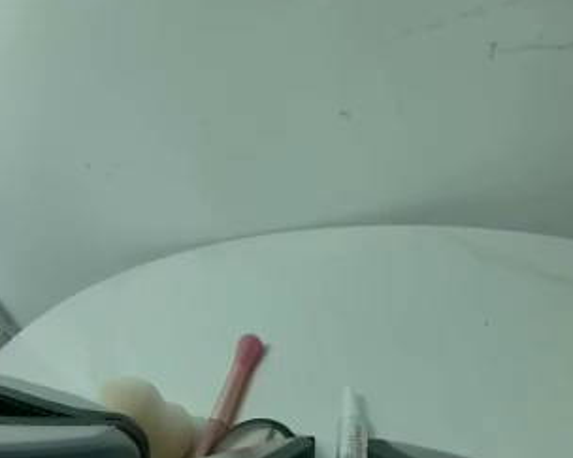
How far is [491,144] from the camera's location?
0.811ft

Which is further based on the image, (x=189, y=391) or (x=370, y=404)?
(x=189, y=391)

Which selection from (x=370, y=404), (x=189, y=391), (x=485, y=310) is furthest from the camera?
(x=189, y=391)

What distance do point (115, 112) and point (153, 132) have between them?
9.5cm

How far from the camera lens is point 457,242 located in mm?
234

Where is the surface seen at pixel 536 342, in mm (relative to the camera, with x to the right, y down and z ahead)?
(137, 56, 111)

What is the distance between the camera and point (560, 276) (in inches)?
5.74

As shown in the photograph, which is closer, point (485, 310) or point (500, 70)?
point (485, 310)

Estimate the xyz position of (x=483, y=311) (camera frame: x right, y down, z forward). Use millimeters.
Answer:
(124, 48, 147)

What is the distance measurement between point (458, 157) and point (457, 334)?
0.671ft

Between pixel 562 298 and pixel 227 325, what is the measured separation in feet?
0.850

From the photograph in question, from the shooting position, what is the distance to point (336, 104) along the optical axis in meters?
0.309

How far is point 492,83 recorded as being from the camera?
0.746ft

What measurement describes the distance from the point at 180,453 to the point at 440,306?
183 mm

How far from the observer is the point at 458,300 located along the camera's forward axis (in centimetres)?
16.5

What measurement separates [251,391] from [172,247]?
424 millimetres

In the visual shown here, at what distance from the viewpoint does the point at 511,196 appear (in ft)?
0.825

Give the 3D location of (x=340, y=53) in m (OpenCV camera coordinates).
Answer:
(0.049, -0.185, 0.287)

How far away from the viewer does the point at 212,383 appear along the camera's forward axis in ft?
0.581

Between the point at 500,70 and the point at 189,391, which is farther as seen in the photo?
the point at 500,70

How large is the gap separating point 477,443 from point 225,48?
0.432 metres

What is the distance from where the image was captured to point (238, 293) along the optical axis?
11.17 inches

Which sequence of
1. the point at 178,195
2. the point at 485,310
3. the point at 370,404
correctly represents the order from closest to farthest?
1. the point at 370,404
2. the point at 485,310
3. the point at 178,195
